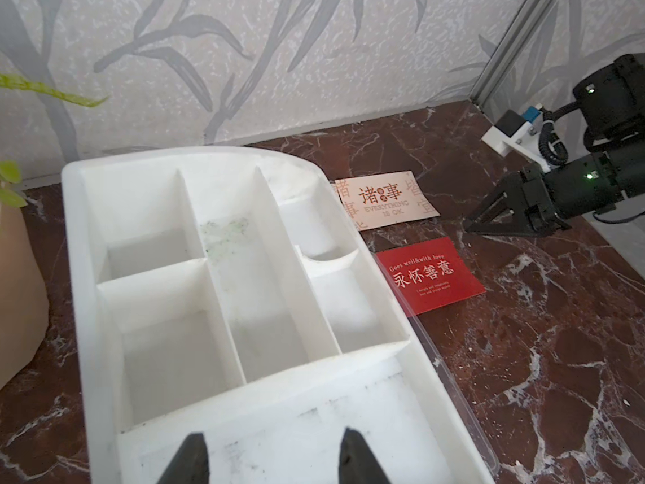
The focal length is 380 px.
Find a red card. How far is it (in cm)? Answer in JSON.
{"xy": [428, 271], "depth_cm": 53.4}
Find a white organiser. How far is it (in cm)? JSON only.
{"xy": [247, 338], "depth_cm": 22.7}
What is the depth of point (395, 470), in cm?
20.1
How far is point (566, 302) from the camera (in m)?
0.542
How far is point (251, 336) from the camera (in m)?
0.228
